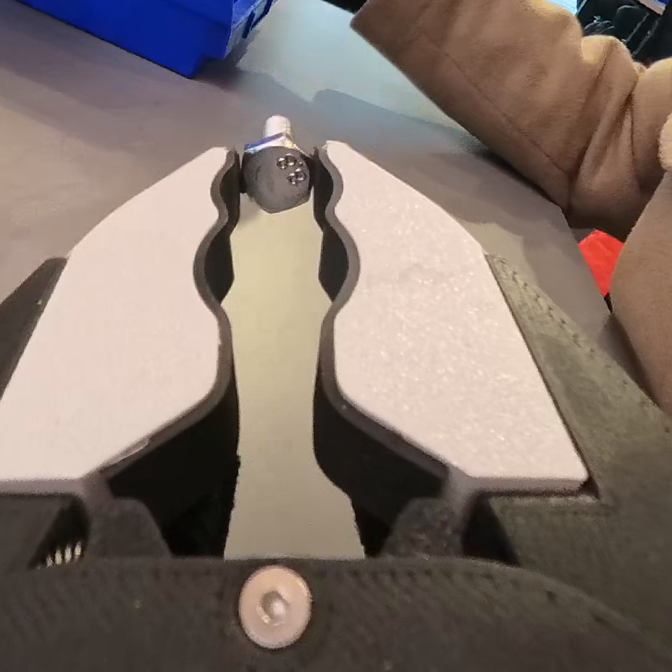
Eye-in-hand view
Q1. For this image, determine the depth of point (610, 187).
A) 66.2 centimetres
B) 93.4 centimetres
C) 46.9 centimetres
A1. C

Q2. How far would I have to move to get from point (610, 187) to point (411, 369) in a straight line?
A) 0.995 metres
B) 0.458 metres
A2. B

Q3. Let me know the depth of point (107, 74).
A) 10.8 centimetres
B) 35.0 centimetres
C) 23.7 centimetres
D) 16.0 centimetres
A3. B

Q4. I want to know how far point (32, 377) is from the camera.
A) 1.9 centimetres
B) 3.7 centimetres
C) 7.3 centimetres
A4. C

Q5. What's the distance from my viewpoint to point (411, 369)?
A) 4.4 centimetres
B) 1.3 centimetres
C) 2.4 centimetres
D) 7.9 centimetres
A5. D

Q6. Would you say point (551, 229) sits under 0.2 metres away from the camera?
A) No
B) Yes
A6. A

